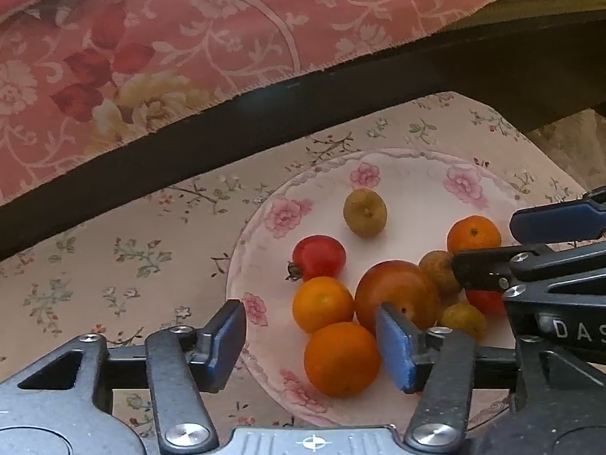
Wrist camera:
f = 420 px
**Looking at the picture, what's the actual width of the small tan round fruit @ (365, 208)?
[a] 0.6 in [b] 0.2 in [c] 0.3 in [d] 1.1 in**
[d]

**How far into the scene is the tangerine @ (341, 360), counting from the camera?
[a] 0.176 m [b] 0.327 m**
[a]

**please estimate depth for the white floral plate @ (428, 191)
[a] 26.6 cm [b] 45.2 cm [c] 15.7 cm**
[a]

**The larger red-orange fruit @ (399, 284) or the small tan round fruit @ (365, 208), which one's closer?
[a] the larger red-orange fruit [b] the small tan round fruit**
[a]

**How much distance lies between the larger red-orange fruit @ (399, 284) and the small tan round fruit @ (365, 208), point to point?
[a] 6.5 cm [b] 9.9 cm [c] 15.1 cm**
[a]

